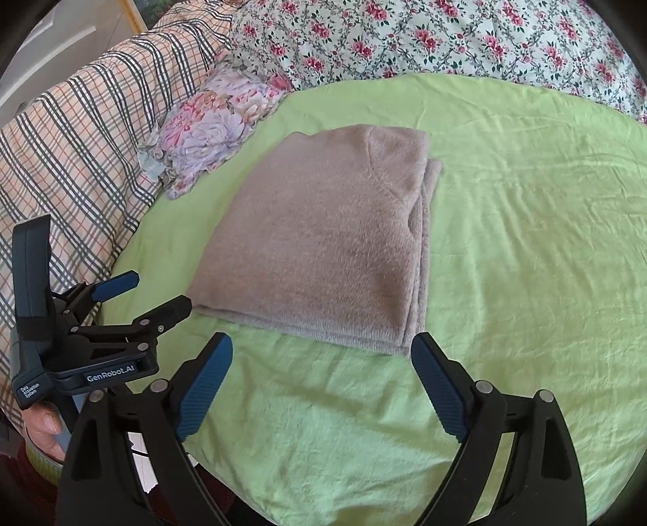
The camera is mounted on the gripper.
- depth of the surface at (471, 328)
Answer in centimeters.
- 16.2 cm.
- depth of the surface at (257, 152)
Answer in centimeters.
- 47.1 cm.
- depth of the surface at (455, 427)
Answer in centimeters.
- 6.0 cm.
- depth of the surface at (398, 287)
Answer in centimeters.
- 15.1 cm.
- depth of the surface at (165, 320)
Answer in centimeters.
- 14.7 cm.
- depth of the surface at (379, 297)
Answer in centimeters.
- 15.8 cm.
